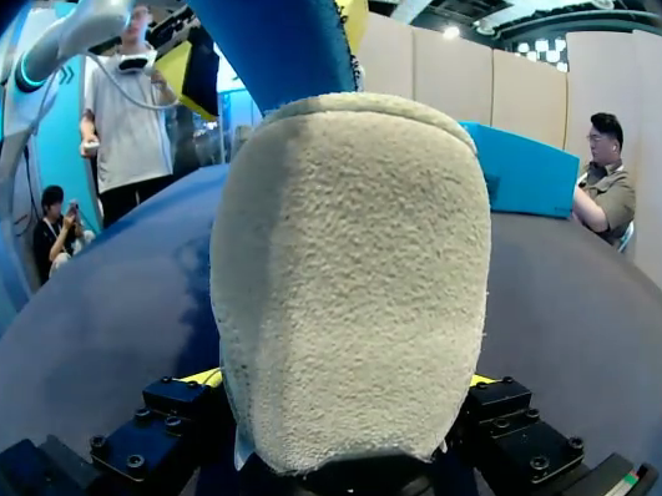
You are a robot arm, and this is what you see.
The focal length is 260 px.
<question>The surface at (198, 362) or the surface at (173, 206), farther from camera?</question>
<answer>the surface at (173, 206)</answer>
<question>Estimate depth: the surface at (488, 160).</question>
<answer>about 34.1 centimeters</answer>
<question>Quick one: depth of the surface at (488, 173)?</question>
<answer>about 35.2 centimeters</answer>
